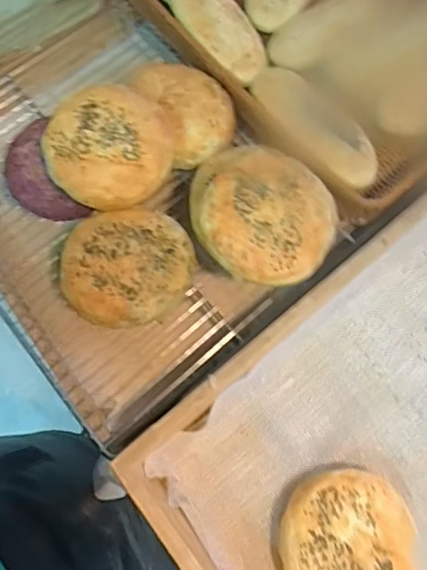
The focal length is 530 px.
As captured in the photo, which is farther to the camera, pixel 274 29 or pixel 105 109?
pixel 274 29

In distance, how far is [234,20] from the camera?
533mm

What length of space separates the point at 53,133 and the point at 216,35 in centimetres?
20.5

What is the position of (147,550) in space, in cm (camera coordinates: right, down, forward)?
(-8.7, 35.1, 75.2)

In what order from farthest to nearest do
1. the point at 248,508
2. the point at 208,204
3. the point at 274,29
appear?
the point at 274,29
the point at 248,508
the point at 208,204

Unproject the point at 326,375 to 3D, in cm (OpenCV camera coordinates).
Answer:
(11.0, 8.7, 52.0)

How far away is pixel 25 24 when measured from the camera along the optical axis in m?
0.569

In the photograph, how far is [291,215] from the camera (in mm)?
443

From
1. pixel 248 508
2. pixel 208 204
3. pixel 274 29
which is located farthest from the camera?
pixel 274 29

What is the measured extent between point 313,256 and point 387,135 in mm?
178

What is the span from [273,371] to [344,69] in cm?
31.9

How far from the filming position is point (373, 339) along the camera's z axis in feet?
1.723

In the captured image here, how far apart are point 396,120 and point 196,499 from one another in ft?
1.352

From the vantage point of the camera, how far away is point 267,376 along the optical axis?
520mm

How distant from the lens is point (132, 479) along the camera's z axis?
440 millimetres

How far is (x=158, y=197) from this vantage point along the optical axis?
576 mm

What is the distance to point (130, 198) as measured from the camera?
47.6 cm

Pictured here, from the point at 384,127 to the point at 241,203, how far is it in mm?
195

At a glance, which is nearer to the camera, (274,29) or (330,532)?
(330,532)

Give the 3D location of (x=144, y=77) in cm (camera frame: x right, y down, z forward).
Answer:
(-7.1, -21.2, 52.8)

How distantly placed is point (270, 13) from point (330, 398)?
1.335 ft

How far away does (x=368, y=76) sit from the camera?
52.7 cm

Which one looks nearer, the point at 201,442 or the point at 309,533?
the point at 309,533
